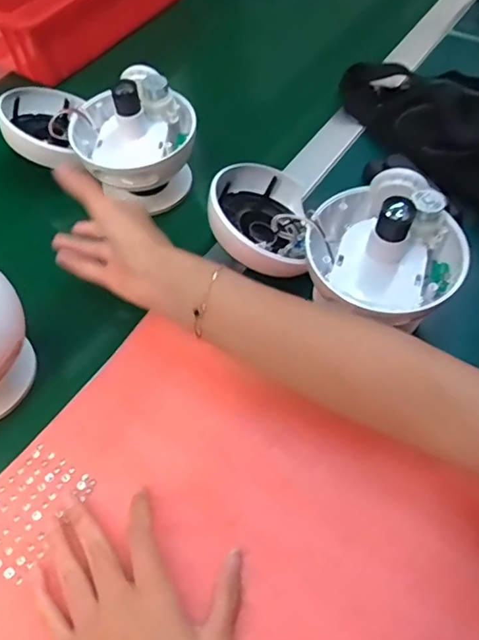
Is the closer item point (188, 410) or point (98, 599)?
point (98, 599)

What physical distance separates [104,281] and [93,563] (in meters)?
0.211

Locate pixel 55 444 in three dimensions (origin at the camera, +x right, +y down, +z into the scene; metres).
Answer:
(-0.135, 0.091, 0.374)

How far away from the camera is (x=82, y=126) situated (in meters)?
0.494

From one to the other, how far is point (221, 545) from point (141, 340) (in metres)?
0.164

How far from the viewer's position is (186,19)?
4.675 ft

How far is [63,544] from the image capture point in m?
0.330

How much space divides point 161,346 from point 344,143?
1.164ft

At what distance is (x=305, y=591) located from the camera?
1.061 feet

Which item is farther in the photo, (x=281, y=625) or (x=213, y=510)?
(x=213, y=510)

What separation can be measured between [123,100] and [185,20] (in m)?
1.161

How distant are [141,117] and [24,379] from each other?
10.32 inches

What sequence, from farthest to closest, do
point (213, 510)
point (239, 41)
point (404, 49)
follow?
point (239, 41)
point (404, 49)
point (213, 510)

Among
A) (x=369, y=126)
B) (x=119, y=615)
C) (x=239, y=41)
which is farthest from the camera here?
(x=239, y=41)

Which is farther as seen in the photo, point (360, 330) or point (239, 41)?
point (239, 41)

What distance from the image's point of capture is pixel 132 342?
1.333 feet

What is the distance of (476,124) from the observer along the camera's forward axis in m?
0.503

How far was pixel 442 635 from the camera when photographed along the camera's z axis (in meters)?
0.306

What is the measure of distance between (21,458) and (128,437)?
0.080 metres

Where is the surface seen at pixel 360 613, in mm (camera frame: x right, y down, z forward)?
(75, 181, 316)

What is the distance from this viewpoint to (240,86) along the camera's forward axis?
177.0cm

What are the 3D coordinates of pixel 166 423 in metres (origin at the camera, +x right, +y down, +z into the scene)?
(-0.054, 0.076, 0.375)

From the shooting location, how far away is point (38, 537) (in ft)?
1.116
